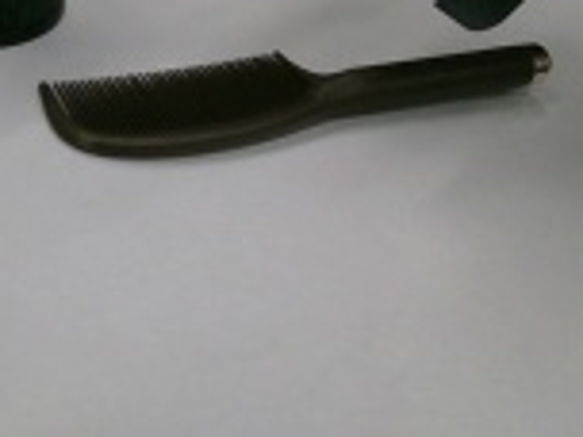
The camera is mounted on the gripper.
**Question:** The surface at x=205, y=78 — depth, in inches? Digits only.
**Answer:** 12.8

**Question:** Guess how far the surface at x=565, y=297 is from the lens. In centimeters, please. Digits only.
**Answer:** 29.1

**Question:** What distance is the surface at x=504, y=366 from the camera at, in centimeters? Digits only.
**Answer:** 25.9

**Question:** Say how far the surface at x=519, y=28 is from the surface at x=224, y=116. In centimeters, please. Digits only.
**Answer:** 21.0

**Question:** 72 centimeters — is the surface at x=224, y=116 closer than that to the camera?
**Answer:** Yep.

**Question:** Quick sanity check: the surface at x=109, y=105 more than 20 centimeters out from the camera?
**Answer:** Yep.

